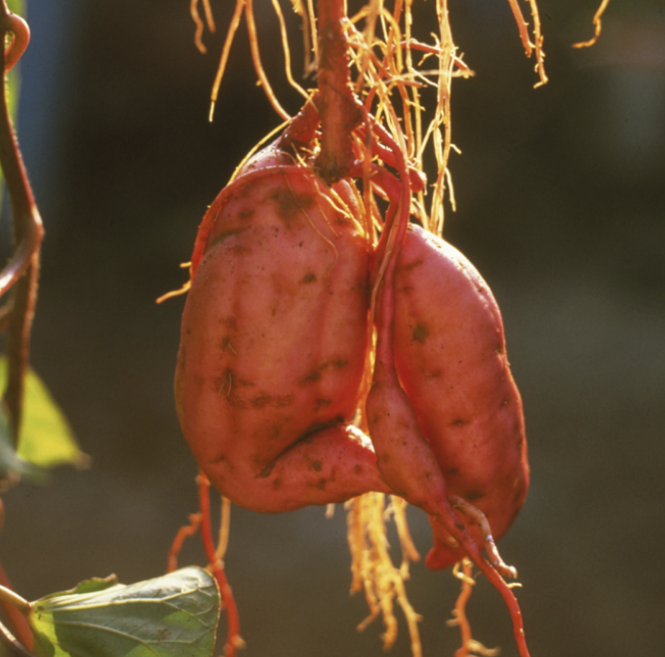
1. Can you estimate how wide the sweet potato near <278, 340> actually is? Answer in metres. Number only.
0.072
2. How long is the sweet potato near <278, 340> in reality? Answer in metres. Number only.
0.140
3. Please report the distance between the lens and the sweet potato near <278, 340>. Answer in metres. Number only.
0.425
